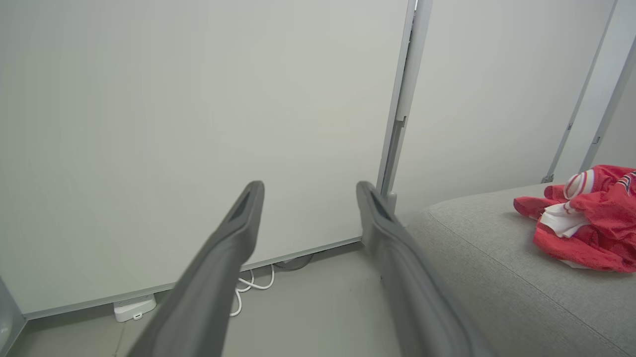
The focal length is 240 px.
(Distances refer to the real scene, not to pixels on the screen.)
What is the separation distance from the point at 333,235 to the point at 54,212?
2.243ft

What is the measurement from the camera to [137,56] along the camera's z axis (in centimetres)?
42.8

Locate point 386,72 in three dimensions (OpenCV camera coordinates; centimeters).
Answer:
(18.5, -27.0, 65.7)

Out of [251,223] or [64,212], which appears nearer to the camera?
[251,223]

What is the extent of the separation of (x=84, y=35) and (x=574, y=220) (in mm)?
859

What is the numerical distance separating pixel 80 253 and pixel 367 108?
0.768 meters

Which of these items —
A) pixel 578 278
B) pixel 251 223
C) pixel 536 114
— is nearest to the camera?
pixel 251 223

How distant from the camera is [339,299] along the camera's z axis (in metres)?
0.701

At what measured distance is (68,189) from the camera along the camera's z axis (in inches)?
17.85

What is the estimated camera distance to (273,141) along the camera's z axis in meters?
0.594

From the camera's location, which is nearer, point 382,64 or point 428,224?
point 428,224

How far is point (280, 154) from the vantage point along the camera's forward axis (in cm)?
61.5

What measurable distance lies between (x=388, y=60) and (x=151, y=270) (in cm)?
81.4

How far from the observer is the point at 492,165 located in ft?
3.380

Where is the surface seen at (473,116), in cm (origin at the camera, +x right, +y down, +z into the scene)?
(55.7, -19.7, 86.0)

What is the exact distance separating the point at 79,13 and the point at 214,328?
1.868 ft

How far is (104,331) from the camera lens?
555 mm

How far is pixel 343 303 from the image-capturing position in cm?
68.6

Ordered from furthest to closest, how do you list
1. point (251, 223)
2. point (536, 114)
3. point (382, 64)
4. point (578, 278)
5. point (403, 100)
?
point (536, 114)
point (403, 100)
point (382, 64)
point (578, 278)
point (251, 223)

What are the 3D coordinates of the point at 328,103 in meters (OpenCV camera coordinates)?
(0.026, -0.173, 0.619)

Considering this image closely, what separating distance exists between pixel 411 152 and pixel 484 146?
1.261 feet

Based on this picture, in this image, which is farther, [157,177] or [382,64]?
[382,64]

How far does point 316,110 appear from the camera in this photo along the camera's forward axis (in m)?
0.613
